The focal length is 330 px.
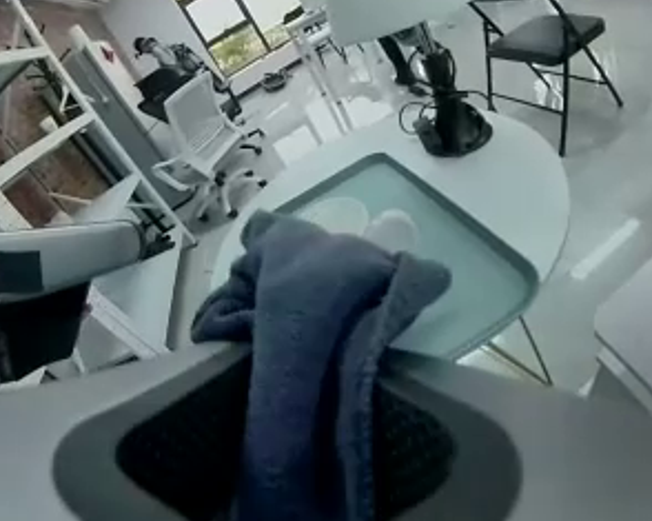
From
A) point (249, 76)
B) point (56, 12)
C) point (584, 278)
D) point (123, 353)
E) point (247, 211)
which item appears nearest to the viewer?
point (247, 211)

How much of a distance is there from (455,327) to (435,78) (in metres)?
0.303

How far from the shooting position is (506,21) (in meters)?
2.251

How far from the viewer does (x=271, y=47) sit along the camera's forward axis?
13.357 ft

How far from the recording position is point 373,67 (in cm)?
296.4

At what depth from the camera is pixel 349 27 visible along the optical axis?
0.298m

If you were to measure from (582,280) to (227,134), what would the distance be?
74.04 inches

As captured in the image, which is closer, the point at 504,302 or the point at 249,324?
the point at 249,324

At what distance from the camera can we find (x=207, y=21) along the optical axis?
368.2cm

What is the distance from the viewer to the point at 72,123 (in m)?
1.159

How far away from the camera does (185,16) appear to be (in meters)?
3.563

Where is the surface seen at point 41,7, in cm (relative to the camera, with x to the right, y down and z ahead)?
(-296.3, -247.2, 207.2)

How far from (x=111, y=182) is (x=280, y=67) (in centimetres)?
300.2

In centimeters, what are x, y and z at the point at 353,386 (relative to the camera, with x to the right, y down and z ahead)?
(0.7, 3.2, 8.6)

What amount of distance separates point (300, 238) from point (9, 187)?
6.922ft

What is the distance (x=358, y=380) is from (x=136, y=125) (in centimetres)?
261.3

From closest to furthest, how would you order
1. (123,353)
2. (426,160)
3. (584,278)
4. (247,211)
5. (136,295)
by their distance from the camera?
(426,160) < (247,211) < (584,278) < (123,353) < (136,295)

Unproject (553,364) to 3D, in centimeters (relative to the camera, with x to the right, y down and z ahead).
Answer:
(56.5, 28.1, 78.8)

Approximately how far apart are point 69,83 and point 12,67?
0.311m

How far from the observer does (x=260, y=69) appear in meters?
4.047

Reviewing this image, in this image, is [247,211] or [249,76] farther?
[249,76]

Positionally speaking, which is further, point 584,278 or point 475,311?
point 584,278

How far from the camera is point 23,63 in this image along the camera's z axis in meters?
1.028
